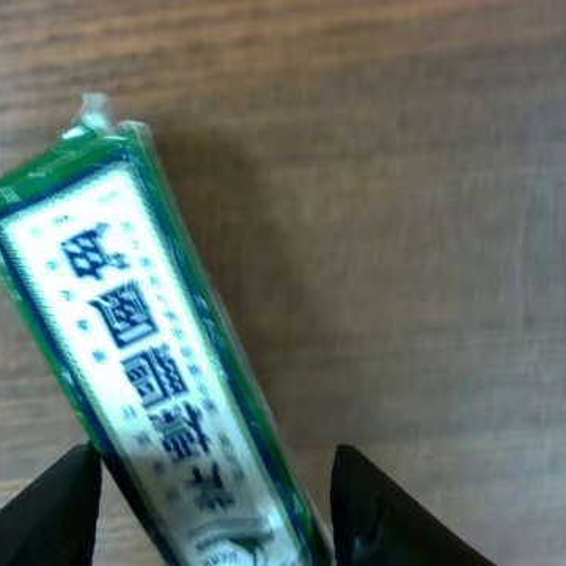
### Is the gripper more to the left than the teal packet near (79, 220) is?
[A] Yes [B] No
B

